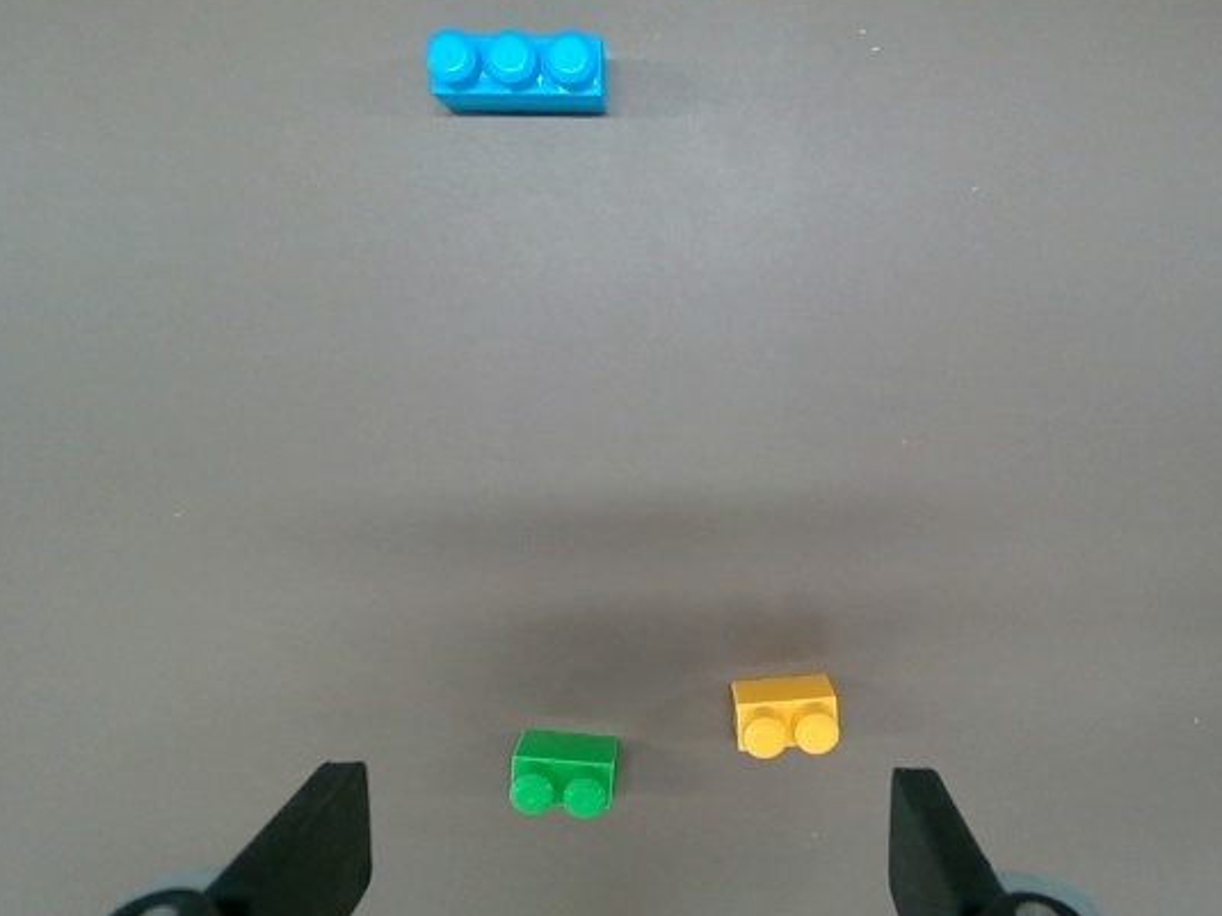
Identify the larger of the green two-stud brick and the block seen at (508, 71).
Answer:
The block, in real size.
Jaw opening for the green two-stud brick? A rough figure will do.
Answer:
Approximately 4 cm.
please estimate depth for the block seen at (508, 71)
A rough figure will do.
Answer:
Looks like 47 cm.
Report the depth value at the green two-stud brick. A rough figure will do.
Answer:
Depth: 54 cm.
